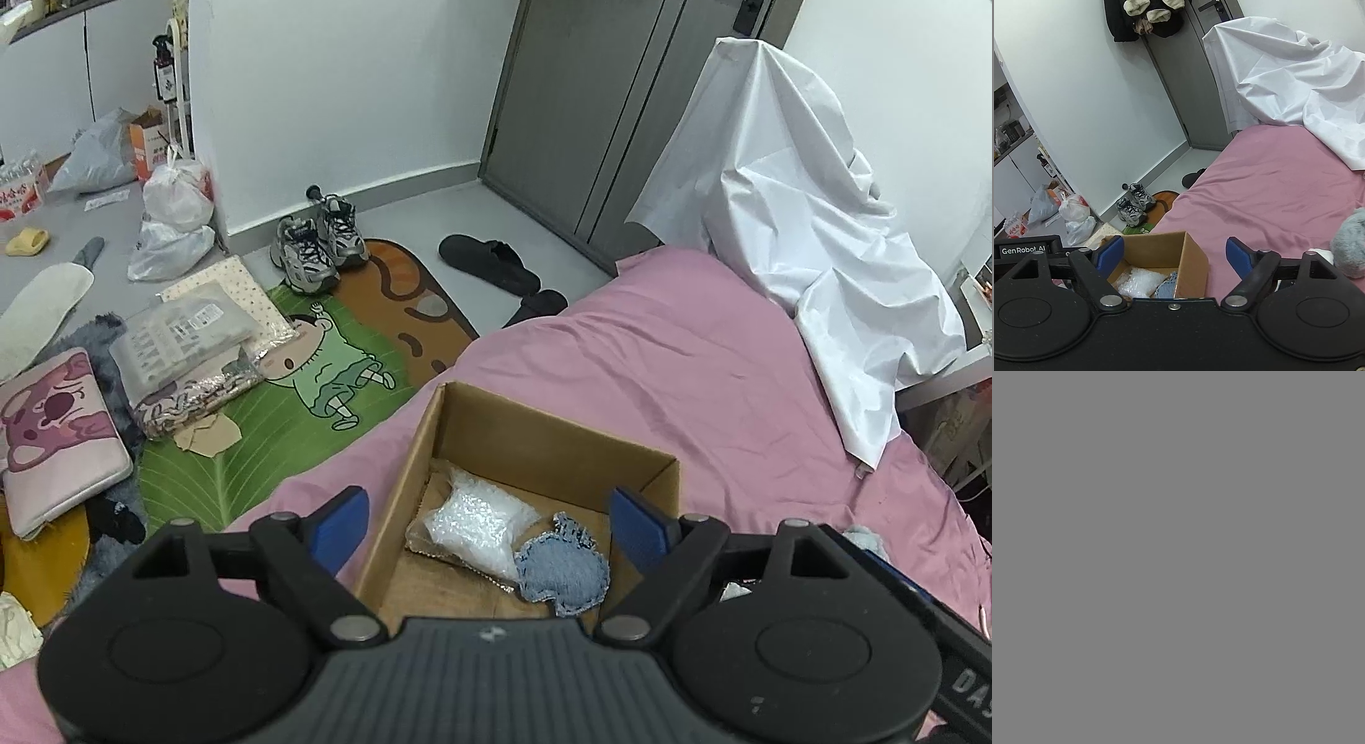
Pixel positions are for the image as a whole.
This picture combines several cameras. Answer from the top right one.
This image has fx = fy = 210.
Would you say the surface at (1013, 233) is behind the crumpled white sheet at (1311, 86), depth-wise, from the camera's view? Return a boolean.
True

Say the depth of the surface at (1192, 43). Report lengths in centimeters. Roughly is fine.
104 centimeters

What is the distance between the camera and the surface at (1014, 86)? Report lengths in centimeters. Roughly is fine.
80 centimeters

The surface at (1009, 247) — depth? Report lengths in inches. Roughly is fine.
4 inches

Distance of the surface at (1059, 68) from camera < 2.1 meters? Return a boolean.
True

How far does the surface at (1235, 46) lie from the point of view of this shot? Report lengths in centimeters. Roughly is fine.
57 centimeters

